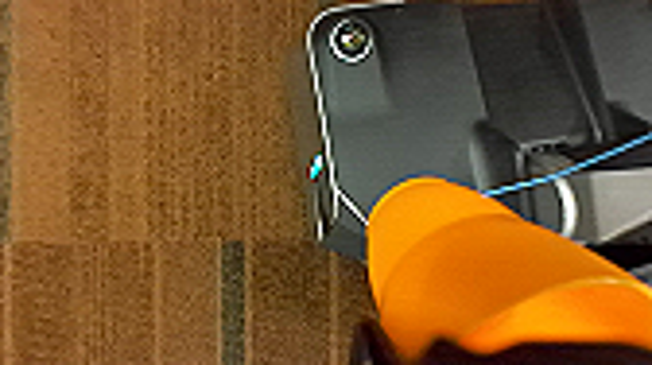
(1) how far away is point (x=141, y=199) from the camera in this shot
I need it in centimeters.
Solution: 67.4 cm
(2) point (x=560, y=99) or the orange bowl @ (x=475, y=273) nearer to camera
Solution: the orange bowl @ (x=475, y=273)
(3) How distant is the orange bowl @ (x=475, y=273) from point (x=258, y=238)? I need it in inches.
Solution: 24.5 in
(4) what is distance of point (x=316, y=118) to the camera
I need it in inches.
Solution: 17.3 in
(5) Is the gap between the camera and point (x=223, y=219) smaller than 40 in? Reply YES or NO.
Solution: YES
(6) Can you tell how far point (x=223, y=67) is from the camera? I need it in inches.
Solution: 27.6 in
